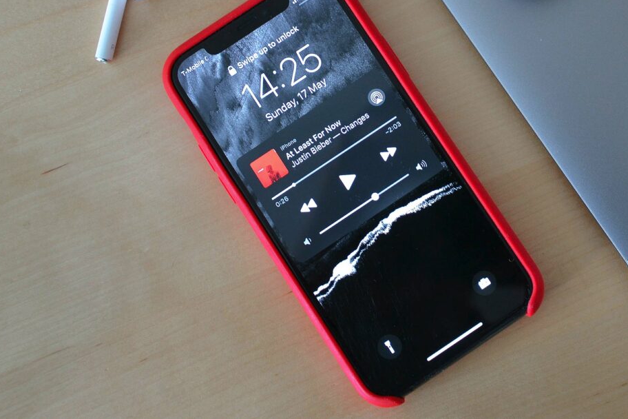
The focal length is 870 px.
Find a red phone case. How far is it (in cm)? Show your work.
Location: (421, 110)
Endpoints: (239, 7), (527, 312)
Size in pixels = sqrt((527 - 239)**2 + (312 - 7)**2) = 419 px
Actual size ~ 14.3 cm
Distance from the camera = focal length * actual size / size in pixels = 870 * 14.3 / 419 = 29.7 cm
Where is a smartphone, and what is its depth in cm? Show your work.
Location: (352, 184)
Endpoints: (240, 8), (488, 366)
Size in pixels = sqrt((488 - 240)**2 + (366 - 8)**2) = 436 px
Actual size ~ 14.9 cm
Distance from the camera = focal length * actual size / size in pixels = 870 * 14.9 / 436 = 29.7 cm
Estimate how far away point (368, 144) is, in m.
0.30
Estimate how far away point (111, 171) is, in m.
0.31
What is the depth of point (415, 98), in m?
0.30
